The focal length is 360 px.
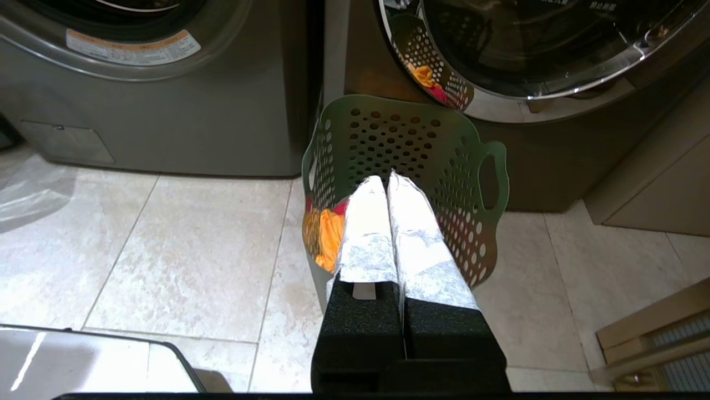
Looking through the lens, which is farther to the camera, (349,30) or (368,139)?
(368,139)

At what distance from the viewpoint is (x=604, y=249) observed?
3.005 ft

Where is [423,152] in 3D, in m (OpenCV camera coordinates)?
(0.143, -0.101, 0.769)

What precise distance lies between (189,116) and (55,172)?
43.6 cm

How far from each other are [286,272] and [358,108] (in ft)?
1.26

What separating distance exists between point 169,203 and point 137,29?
0.39 metres

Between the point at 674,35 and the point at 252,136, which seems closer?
the point at 674,35

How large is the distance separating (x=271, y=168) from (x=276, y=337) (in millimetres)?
403

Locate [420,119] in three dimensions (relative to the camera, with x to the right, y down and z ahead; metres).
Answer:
(0.125, -0.158, 0.708)

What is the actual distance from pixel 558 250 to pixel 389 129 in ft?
1.79

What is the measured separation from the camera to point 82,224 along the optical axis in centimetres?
81.4

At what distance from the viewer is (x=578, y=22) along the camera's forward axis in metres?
0.55

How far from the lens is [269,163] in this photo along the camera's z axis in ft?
2.91

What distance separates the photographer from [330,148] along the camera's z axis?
2.397 feet

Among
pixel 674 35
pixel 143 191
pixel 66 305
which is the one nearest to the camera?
pixel 674 35

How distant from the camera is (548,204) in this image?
918mm

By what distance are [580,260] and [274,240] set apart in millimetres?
753

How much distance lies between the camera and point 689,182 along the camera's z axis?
0.80m

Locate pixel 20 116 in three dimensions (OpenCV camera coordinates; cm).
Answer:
(-73.2, -18.0, 77.5)

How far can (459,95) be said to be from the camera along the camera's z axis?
0.66 m

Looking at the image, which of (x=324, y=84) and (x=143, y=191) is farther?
(x=143, y=191)

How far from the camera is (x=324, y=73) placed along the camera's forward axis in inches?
27.67

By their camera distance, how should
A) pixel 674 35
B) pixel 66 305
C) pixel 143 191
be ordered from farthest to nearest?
pixel 143 191, pixel 66 305, pixel 674 35
